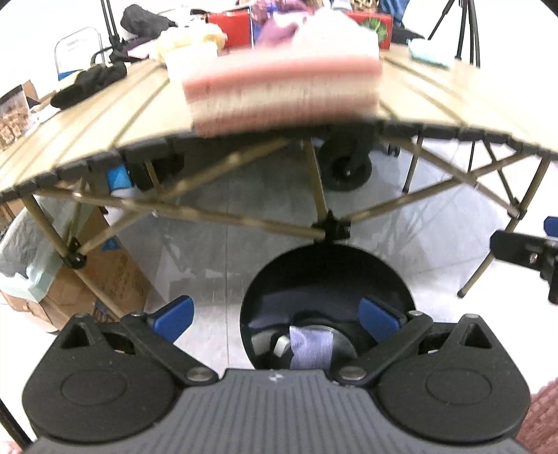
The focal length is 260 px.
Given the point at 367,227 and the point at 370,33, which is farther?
the point at 367,227

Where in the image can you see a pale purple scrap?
(310, 348)

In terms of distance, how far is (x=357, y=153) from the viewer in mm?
725

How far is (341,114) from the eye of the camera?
4.89 inches

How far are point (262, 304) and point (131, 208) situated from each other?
0.676ft

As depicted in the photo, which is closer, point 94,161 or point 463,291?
point 94,161

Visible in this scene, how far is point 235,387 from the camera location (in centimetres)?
5.5

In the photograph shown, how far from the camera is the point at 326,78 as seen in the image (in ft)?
0.34

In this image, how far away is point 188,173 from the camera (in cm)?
97.8

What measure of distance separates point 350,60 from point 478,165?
1323mm

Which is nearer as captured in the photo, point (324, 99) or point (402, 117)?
point (324, 99)

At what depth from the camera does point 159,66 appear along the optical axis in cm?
33.8

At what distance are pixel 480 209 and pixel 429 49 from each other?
744 mm

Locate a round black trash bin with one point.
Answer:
[324, 296]

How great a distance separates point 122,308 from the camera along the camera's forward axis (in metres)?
0.50

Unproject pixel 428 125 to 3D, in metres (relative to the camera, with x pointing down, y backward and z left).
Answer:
(-0.068, -0.134, -0.095)

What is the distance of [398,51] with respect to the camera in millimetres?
386

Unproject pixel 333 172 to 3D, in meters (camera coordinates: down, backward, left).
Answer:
(-0.198, -0.811, -0.181)

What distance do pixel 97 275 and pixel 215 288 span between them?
0.979 feet
